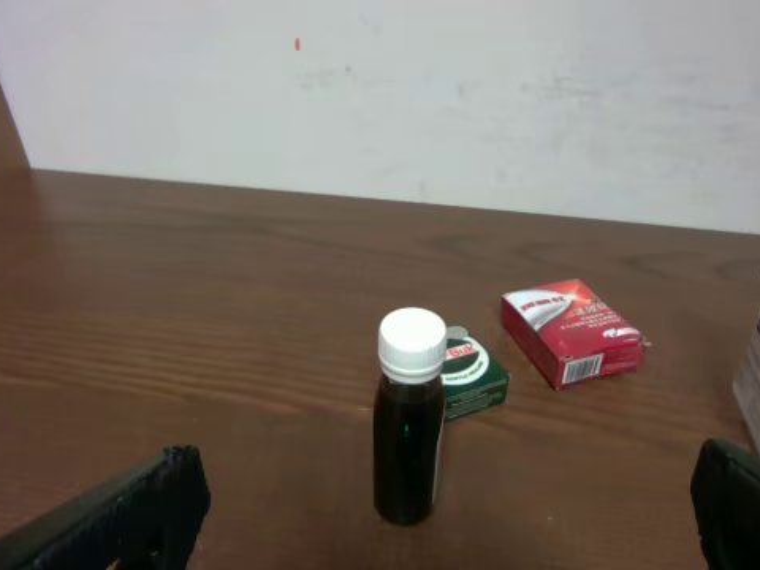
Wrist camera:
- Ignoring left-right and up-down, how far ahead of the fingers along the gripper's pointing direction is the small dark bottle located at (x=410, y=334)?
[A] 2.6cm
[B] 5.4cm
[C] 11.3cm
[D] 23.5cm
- C
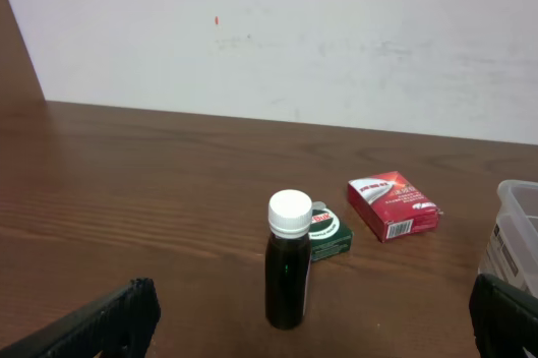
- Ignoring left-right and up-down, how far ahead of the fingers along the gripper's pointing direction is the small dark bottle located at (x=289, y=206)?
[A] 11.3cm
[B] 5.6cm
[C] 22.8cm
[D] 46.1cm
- A
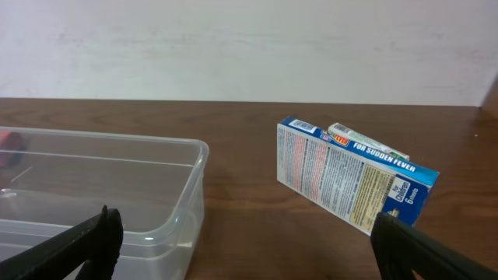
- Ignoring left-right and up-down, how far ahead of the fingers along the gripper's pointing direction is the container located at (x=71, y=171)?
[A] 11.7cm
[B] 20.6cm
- B
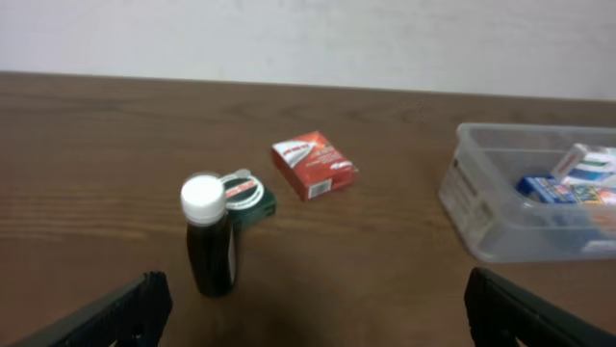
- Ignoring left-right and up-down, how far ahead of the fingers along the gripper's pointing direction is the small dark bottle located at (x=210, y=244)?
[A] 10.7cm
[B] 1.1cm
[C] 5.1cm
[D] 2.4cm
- A
